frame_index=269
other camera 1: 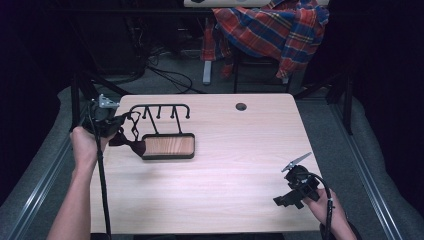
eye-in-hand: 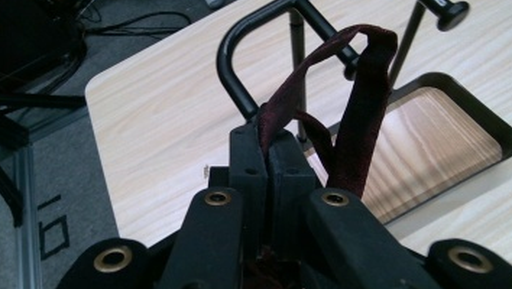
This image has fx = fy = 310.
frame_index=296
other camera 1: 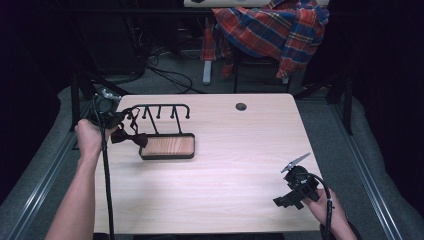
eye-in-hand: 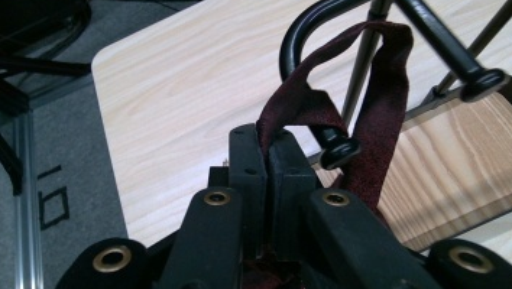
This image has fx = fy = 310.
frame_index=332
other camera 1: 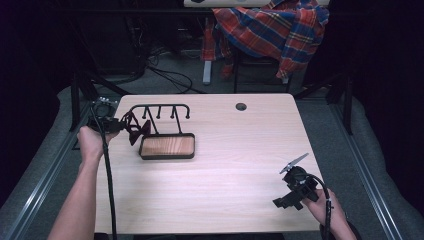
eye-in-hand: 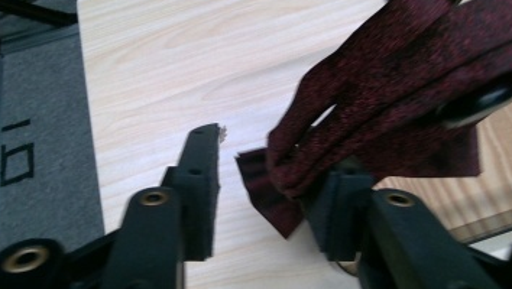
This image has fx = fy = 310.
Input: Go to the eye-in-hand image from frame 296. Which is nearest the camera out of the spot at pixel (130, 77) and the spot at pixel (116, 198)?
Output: the spot at pixel (130, 77)
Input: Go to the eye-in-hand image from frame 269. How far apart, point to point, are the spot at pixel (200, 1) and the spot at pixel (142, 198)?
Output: roughly 126.5 centimetres
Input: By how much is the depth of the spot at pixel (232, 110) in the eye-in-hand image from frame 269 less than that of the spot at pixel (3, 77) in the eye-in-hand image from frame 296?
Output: 80.9 centimetres
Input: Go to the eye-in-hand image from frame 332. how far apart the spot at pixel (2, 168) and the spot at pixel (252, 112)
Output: roughly 101.8 centimetres
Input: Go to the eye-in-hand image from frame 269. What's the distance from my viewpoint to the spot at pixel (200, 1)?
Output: roughly 137.9 centimetres
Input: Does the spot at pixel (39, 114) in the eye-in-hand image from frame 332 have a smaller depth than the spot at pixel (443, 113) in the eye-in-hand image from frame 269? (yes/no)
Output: no
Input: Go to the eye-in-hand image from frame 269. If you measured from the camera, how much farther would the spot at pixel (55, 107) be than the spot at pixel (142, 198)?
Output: roughly 85.1 centimetres
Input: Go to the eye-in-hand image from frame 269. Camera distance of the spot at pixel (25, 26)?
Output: roughly 114.9 centimetres
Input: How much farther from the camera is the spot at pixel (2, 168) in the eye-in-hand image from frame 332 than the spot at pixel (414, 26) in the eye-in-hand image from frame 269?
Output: 68.9 centimetres
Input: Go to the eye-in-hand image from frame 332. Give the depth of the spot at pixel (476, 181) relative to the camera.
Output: roughly 23.4 centimetres
